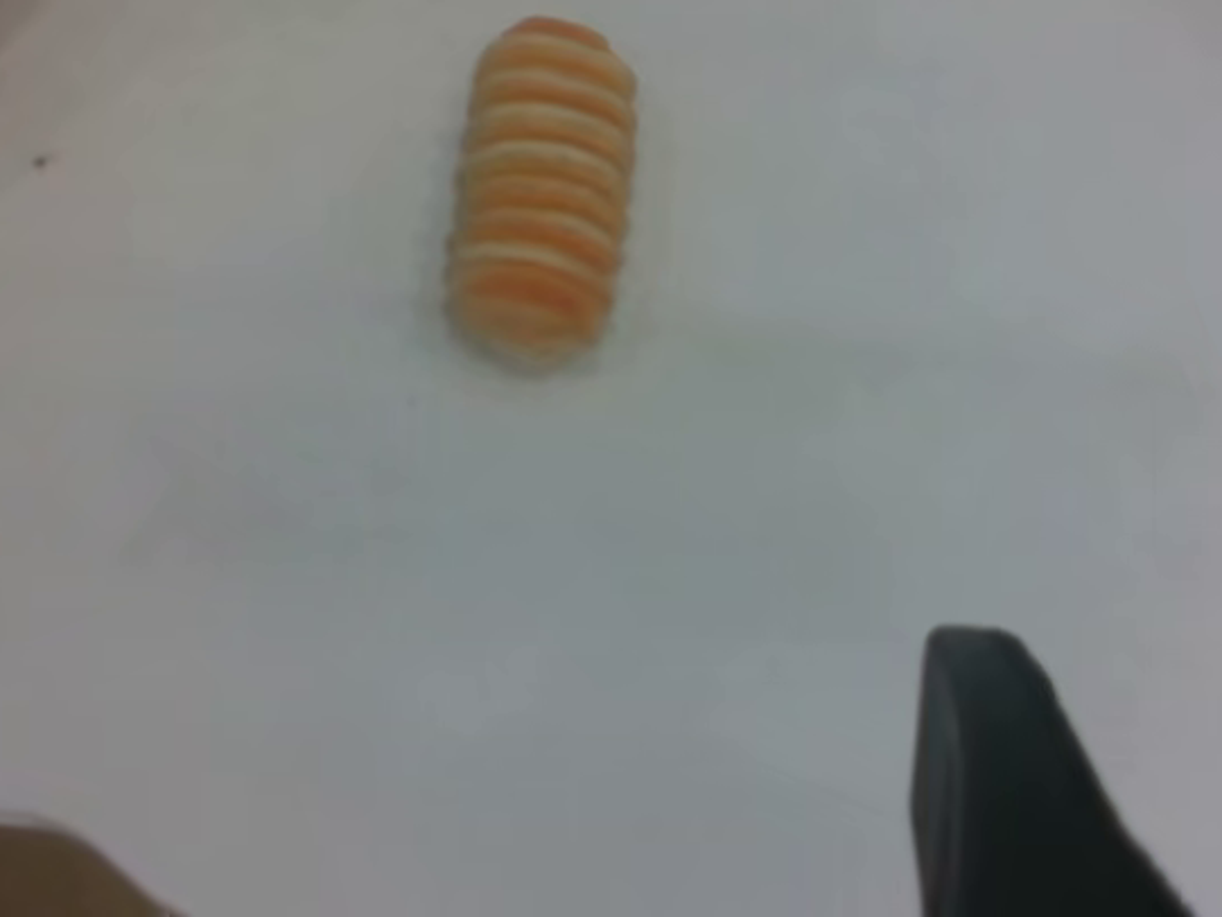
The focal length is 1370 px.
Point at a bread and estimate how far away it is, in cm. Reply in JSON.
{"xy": [545, 172], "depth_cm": 48.5}
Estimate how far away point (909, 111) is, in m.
0.565
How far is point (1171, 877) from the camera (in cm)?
41.5
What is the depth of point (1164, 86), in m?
0.578
